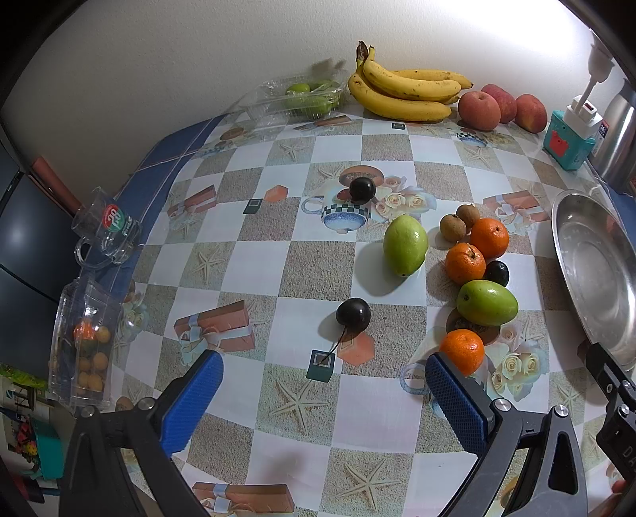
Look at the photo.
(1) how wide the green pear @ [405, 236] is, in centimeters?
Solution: 4.0 centimeters
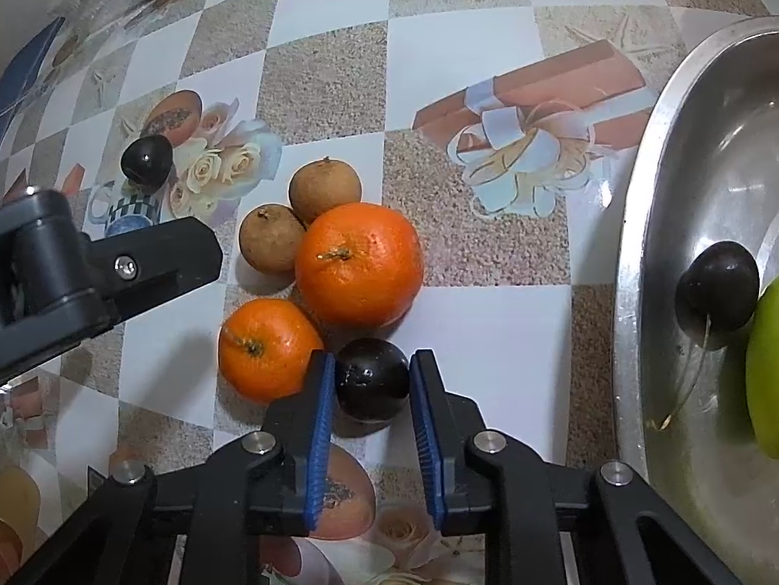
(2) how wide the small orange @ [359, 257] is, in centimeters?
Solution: 3.8 centimeters
